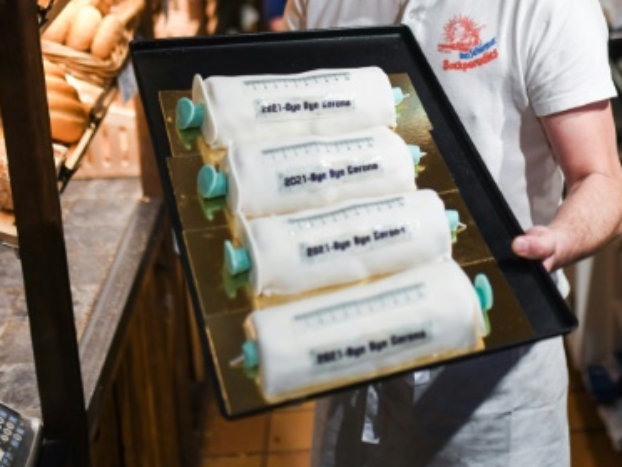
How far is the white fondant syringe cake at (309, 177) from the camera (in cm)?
162.3
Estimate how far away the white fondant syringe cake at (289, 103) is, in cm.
172.7
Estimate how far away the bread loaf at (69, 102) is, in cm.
248.2
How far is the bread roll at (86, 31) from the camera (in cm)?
280.1
